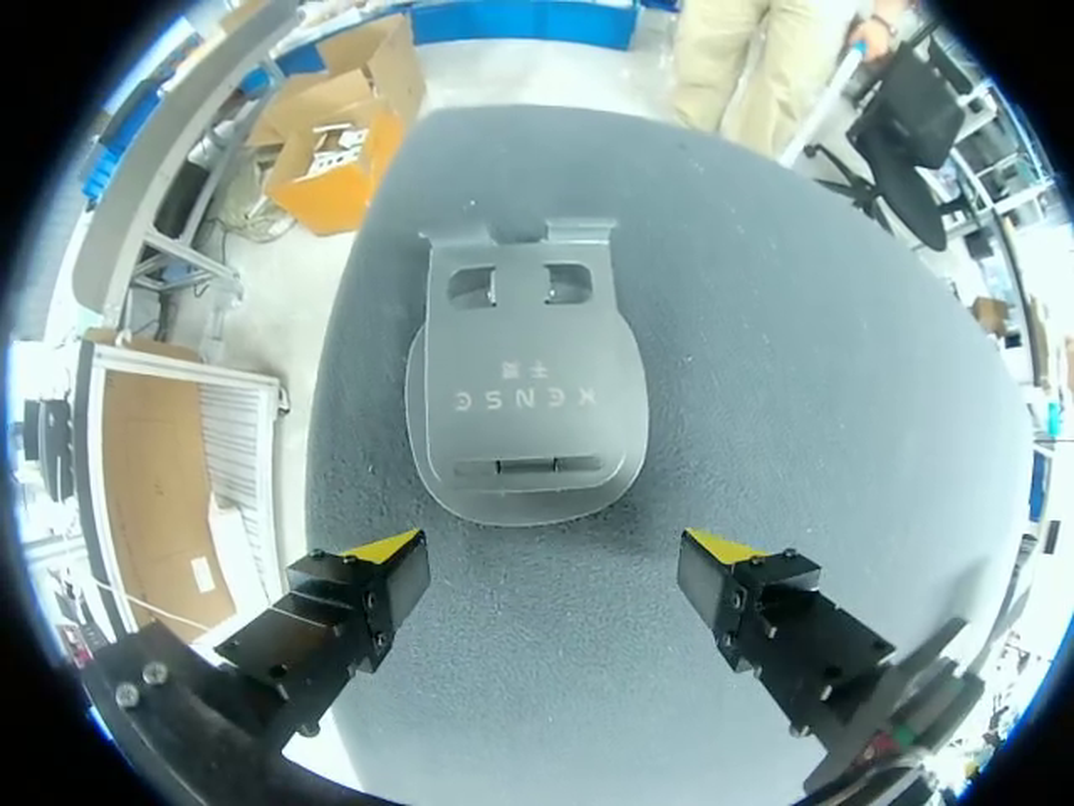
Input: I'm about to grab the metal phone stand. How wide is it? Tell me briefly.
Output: Approximately 8.6 centimetres.
